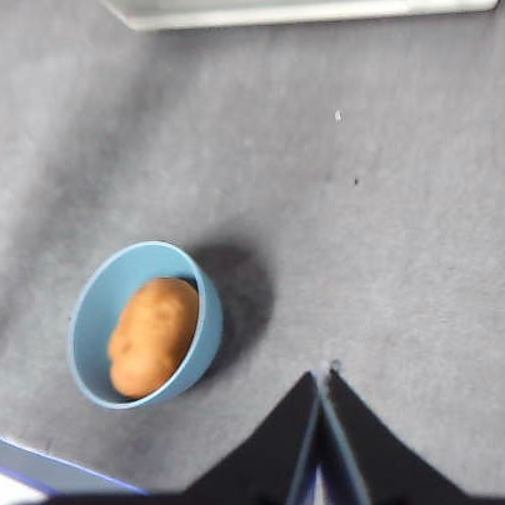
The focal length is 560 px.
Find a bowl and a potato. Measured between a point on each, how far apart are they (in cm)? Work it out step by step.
Bowl: pixel (141, 261), depth ≈ 43.1 cm
Potato: pixel (153, 334), depth ≈ 38.6 cm
Difference in the image plane ≈ 5.5 cm
Depth difference = 43.1 - 38.6 = 4.5 cm
Straight-line distance = √(difference in the image plane² + depth difference²) = √(5.5² + 4.5²) = 7.1 cm
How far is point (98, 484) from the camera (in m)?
0.441
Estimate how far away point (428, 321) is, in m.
0.366
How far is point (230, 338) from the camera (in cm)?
42.9
